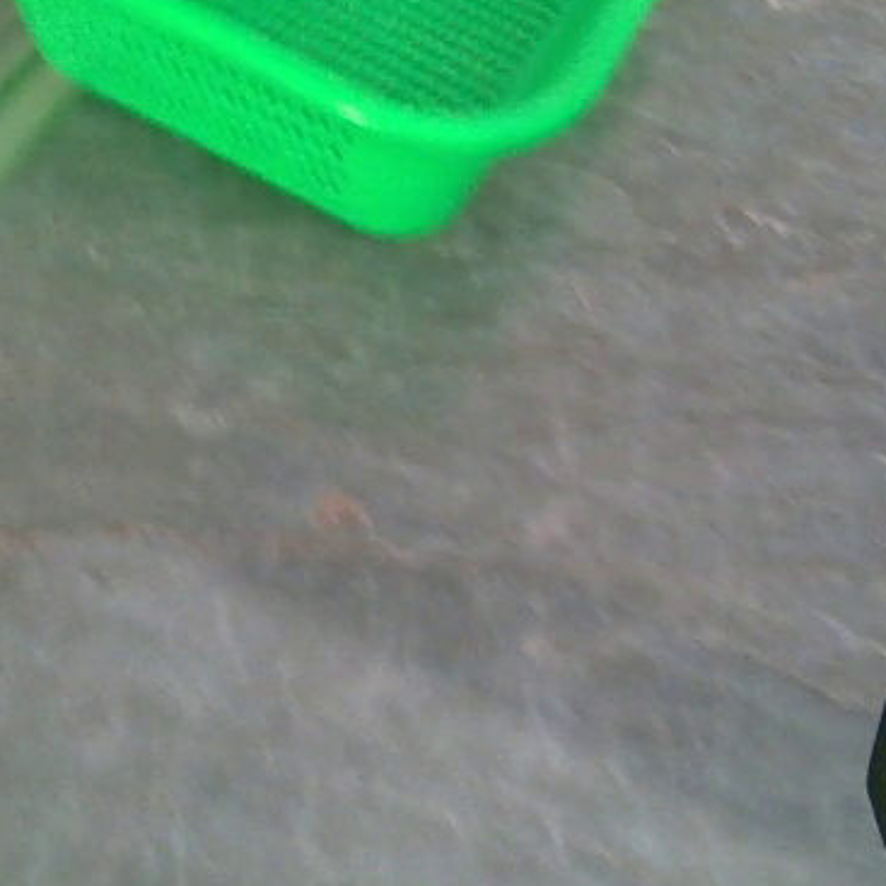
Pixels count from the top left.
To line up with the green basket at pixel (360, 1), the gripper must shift left.
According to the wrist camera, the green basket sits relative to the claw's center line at 4.3 centimeters up.
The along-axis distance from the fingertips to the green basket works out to 41.0 centimeters.
